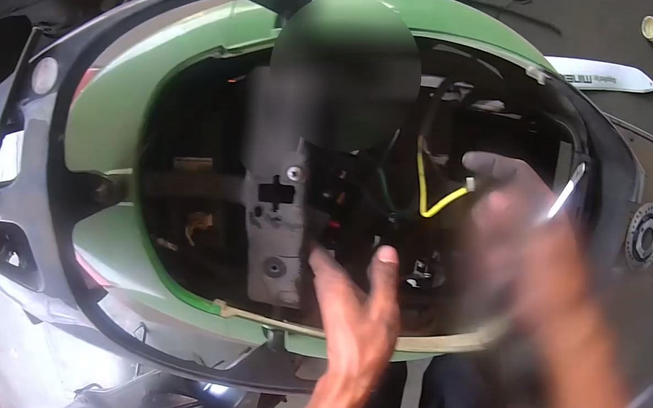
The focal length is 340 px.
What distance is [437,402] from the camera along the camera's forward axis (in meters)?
0.522

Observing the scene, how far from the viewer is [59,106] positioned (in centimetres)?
19.6

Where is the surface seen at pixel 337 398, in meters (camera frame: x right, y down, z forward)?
(0.011, 0.161, 0.249)

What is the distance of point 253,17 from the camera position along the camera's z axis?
0.881ft

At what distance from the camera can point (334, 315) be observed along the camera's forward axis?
265mm

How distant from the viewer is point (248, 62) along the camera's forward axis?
0.910ft

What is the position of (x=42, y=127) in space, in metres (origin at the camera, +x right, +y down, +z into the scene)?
(-0.221, -0.072, 0.193)

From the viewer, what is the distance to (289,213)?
0.941 ft

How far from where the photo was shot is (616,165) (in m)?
0.366

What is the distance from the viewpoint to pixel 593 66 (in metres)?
0.823

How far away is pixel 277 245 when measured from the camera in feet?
0.965
